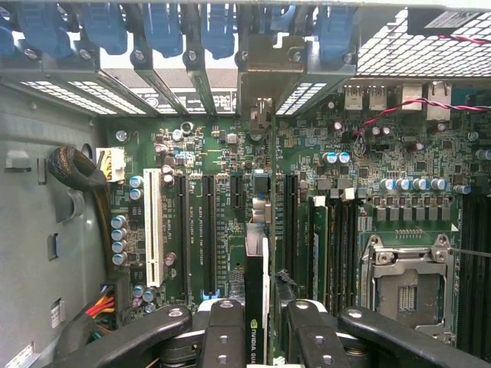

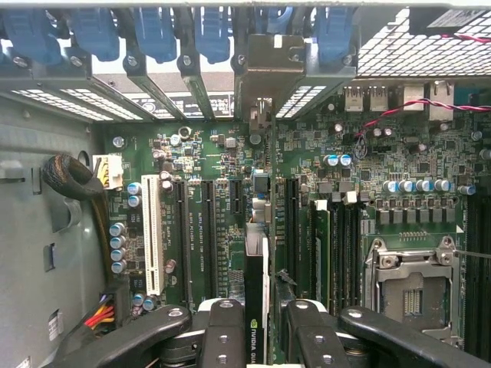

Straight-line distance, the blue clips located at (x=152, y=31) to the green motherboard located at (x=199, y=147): 12.7cm.
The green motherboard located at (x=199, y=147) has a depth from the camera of 22.3cm.
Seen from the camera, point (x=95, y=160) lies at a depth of 19.9cm.
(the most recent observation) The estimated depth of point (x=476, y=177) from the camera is 23.2cm.
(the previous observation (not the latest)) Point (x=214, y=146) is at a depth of 22.8cm.
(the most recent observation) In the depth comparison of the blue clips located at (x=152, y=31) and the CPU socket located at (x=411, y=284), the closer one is the blue clips.
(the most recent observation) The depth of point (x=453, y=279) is 23.4cm.
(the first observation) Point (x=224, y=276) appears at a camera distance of 23.4cm.
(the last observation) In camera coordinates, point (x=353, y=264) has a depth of 23.0cm.
